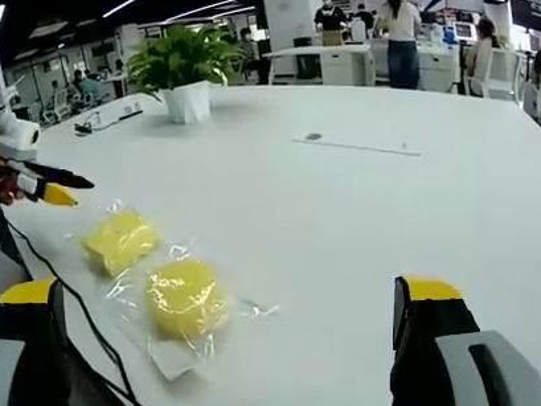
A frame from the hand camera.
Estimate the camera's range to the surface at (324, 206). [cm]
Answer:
40.3
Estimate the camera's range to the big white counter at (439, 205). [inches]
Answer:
14.3
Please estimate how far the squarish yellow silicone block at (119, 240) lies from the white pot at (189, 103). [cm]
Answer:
60.9
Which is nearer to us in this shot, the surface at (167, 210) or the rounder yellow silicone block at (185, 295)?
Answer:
rounder yellow silicone block at (185, 295)
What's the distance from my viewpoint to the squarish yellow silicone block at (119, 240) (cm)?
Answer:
31.9
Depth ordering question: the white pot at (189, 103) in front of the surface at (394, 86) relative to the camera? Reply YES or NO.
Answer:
YES.
